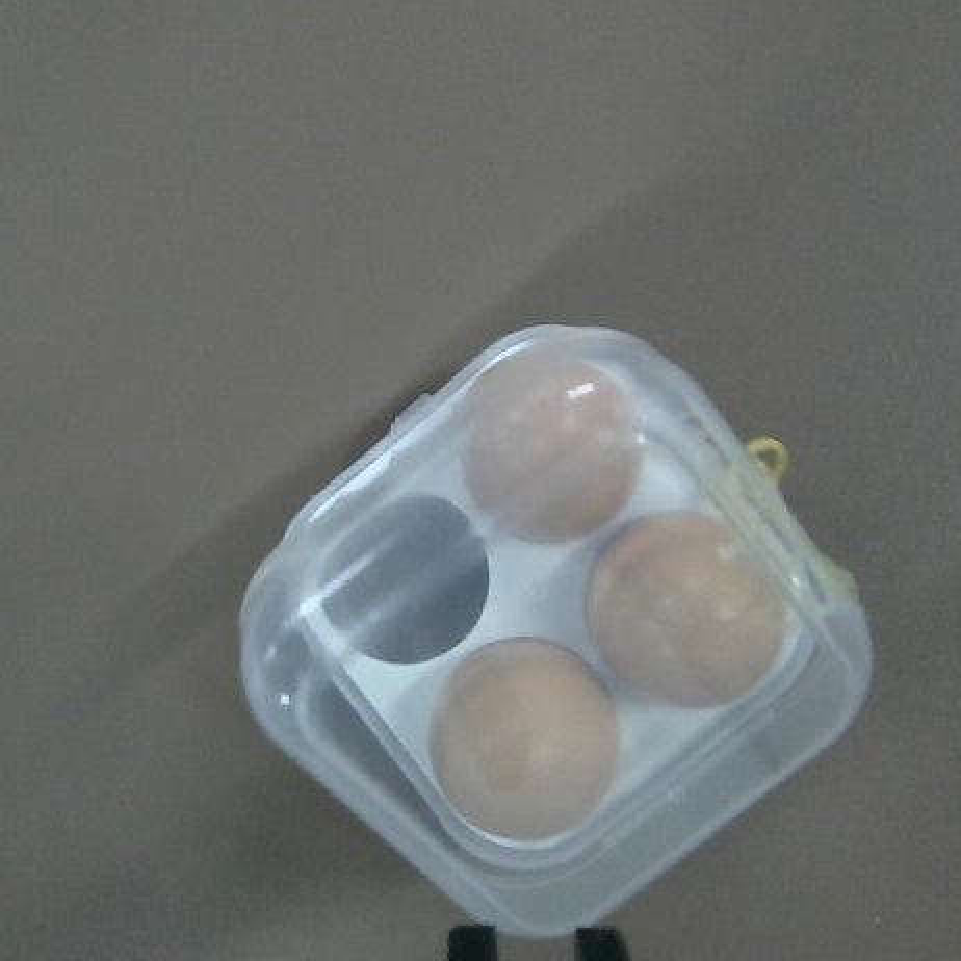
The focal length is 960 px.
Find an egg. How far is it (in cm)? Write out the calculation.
Position in the image: (525, 731)
Edges: (525, 639), (525, 839)
Size in the image = 839 − 639 = 200 px
Real size ≈ 4.2 cm
Distance = focal length × real size / size in the image = 960 × 4.2 / 200 = 20.2 cm
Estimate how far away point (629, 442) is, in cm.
21.6
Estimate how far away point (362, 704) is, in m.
0.226
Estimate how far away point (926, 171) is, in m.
0.247
